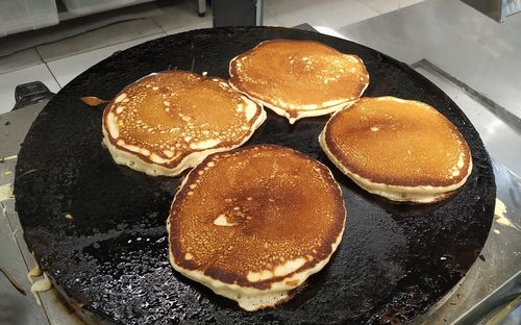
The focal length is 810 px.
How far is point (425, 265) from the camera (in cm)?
62.8
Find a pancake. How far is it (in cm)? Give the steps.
Location: (254, 224)
Edges: (171, 251), (340, 195)
Span in pixels = √((340 - 171)² + (251 - 195)²) = 178 px
Real span ≈ 14.0 cm
Depth = focal length × real span / span in pixels = 810 × 14.0 / 178 = 63.7 cm
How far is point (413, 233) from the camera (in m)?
0.65
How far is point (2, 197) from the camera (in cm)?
72.2
